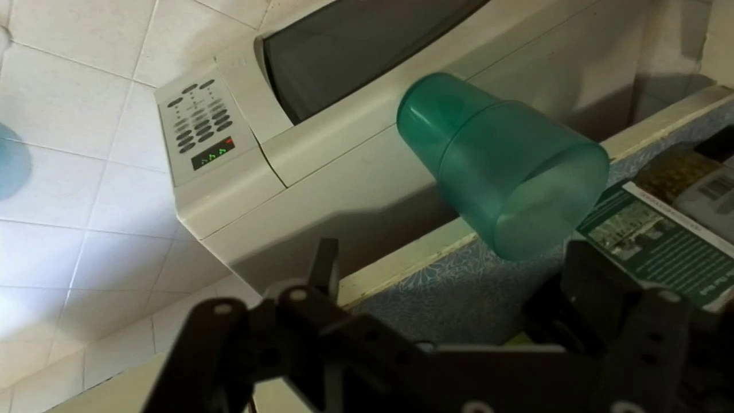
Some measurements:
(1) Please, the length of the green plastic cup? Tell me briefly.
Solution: 0.153 m, roughly.
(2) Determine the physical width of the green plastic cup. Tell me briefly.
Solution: Something like 0.081 m.
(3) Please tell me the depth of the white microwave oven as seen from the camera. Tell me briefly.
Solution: The depth is 0.326 m.
